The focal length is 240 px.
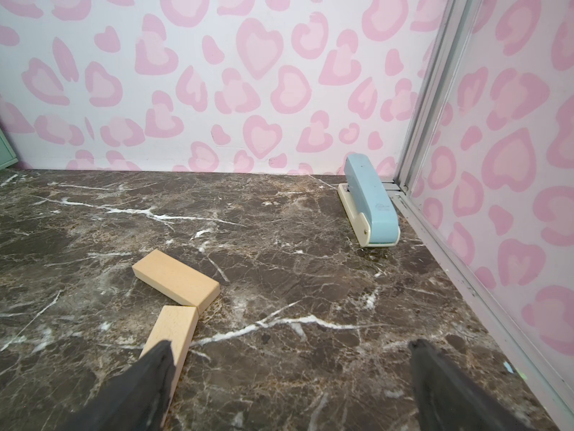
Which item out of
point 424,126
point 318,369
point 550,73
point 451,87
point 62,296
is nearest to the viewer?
point 318,369

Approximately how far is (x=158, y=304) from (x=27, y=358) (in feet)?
0.303

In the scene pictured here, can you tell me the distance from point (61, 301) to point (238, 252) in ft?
0.554

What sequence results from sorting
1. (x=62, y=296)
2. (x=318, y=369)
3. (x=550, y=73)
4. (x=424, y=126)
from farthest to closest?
(x=424, y=126)
(x=550, y=73)
(x=62, y=296)
(x=318, y=369)

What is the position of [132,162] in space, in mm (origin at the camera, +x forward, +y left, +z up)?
(474, 298, 96)

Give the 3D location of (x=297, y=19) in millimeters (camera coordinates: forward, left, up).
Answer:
(372, -17, 280)

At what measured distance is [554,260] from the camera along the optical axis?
0.255 m

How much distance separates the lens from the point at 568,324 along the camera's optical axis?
242 mm

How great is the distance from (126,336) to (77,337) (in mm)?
39

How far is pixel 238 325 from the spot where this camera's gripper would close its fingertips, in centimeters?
13.9

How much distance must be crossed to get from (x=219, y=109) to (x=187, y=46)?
0.095 meters

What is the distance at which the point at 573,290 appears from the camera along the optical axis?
23.9 centimetres

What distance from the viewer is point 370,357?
201 mm

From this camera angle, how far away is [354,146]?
1.574 ft

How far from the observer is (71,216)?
33.0cm

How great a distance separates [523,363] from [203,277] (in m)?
0.302

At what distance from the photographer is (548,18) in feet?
0.848

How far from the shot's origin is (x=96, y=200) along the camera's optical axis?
0.361 m

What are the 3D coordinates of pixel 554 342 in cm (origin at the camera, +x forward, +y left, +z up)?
(25.3, -28.8, -12.7)

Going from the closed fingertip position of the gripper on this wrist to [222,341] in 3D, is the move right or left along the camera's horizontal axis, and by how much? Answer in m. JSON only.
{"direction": "left", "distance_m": 0.057}

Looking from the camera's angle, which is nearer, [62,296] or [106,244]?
[62,296]

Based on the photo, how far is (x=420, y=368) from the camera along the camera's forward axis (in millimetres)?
88

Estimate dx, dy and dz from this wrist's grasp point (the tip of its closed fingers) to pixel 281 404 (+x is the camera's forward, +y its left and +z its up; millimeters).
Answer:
(78, 6, -76)

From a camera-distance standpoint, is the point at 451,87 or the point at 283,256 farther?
the point at 451,87

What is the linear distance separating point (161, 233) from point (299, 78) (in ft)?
1.040

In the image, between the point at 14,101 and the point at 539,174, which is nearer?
the point at 539,174

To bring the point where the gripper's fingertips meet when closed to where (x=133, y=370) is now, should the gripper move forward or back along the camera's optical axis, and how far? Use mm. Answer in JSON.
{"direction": "back", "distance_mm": 18}
